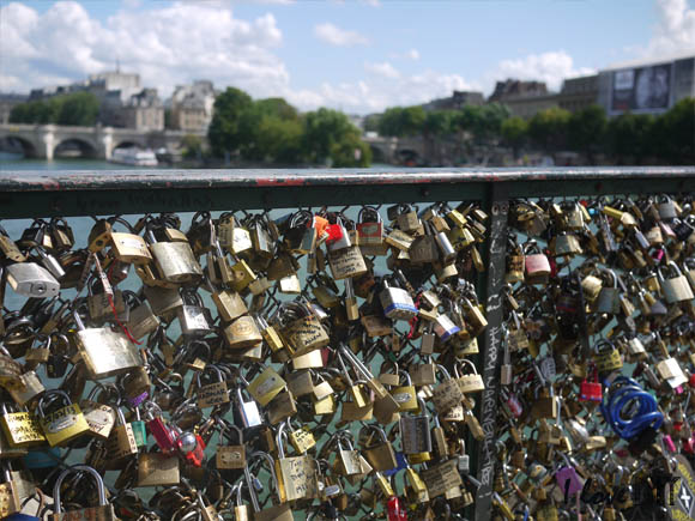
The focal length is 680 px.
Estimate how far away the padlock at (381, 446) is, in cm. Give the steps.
Endpoints: (366, 426), (391, 470)
True span ≈ 13.3 cm
Apparent span = √((391 - 366)² + (470 - 426)²) = 51 px
Distance from the camera = focal length × true span / apparent span = 680 × 13.3 / 51 = 177.3 cm
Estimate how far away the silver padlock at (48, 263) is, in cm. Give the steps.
Endpoints: (35, 247), (64, 276)
True span ≈ 8.1 cm
Apparent span = √((64 - 35)² + (276 - 247)²) = 41 px
Distance from the camera = focal length × true span / apparent span = 680 × 8.1 / 41 = 134.3 cm
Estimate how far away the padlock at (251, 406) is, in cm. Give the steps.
Endpoints: (237, 379), (255, 428)
True span ≈ 12.2 cm
Apparent span = √((255 - 237)² + (428 - 379)²) = 52 px
Distance from the camera = focal length × true span / apparent span = 680 × 12.2 / 52 = 159.5 cm
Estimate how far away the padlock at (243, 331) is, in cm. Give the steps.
Endpoints: (225, 339), (258, 326)
True span ≈ 8.2 cm
Apparent span = √((258 - 225)² + (339 - 326)²) = 35 px
Distance from the camera = focal length × true span / apparent span = 680 × 8.2 / 35 = 159.3 cm
